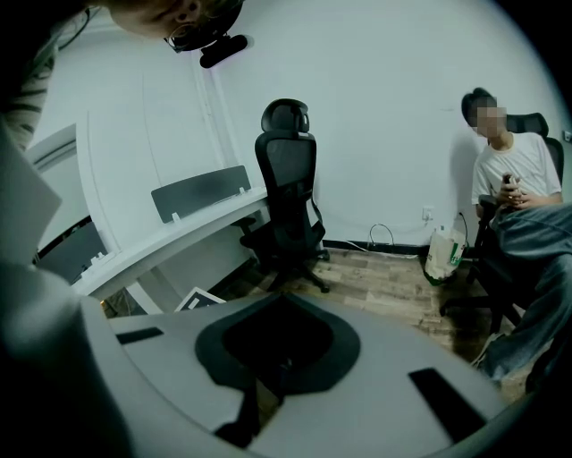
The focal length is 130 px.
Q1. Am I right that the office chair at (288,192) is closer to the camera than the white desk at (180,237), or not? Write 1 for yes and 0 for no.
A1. 0

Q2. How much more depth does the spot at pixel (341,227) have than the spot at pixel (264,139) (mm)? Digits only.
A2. 683

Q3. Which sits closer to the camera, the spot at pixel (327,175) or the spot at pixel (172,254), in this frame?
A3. spot at pixel (172,254)

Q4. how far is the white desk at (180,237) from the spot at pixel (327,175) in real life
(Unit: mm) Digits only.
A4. 1044

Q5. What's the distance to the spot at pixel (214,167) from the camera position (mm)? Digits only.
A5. 1098

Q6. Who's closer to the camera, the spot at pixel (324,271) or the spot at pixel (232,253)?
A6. spot at pixel (324,271)

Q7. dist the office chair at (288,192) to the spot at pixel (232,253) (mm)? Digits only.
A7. 883

